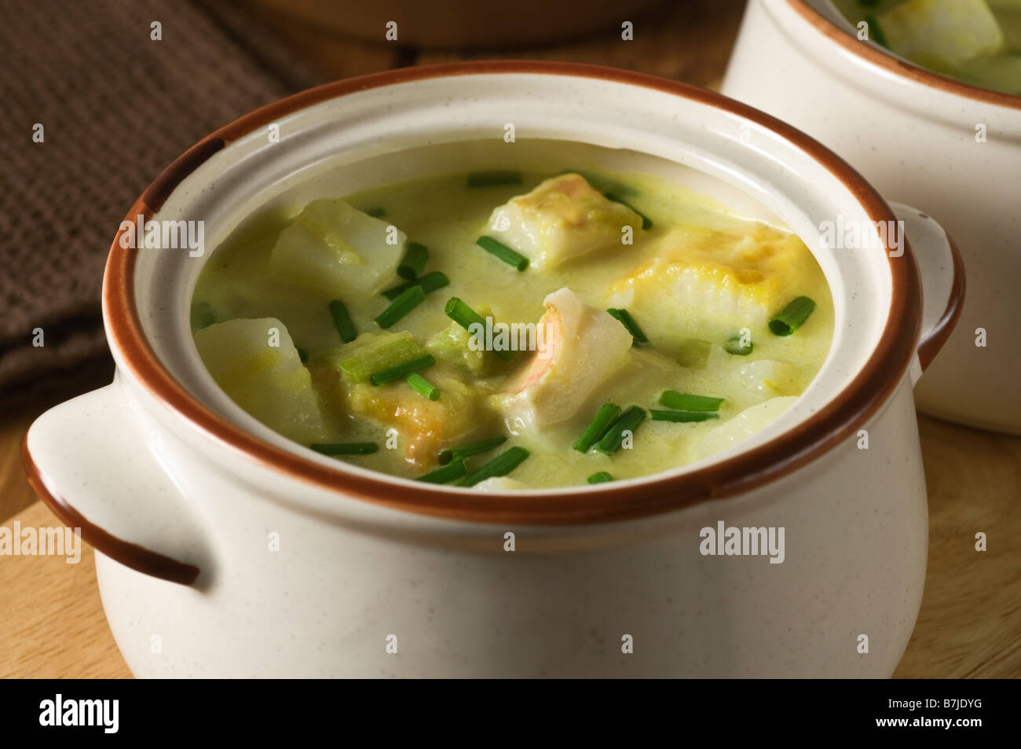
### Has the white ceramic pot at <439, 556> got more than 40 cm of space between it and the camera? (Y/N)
N

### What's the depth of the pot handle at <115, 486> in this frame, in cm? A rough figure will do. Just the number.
32

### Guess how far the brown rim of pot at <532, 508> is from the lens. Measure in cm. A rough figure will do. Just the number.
29

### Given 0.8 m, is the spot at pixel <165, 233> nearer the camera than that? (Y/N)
Y

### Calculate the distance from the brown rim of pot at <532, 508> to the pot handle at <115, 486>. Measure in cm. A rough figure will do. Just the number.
7

